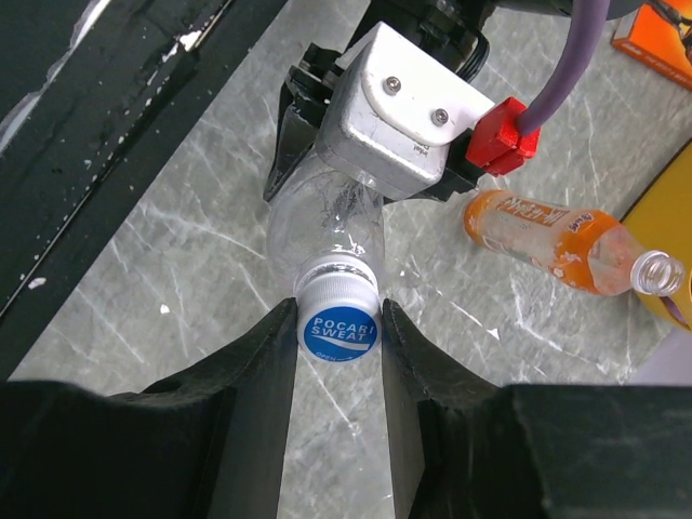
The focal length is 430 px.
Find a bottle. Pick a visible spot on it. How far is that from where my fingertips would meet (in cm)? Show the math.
Where the fingertips would meet: pixel (338, 309), depth ≈ 14.9 cm
Bottle: pixel (585, 248), depth ≈ 31.3 cm
Forward = object depth - fingertip depth = 31.3 - 14.9 = 16.4 cm
Right of the fingertips ≈ 17.7 cm
Down from the fingertips ≈ -2.5 cm
Total distance = sqrt(forward^2 + right^2 + down^2) = sqrt(16.4^2 + 17.7^2 + (-2.5)^2) = 24.3 cm
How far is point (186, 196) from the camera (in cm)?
37.8
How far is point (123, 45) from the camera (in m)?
0.331
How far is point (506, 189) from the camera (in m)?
0.484
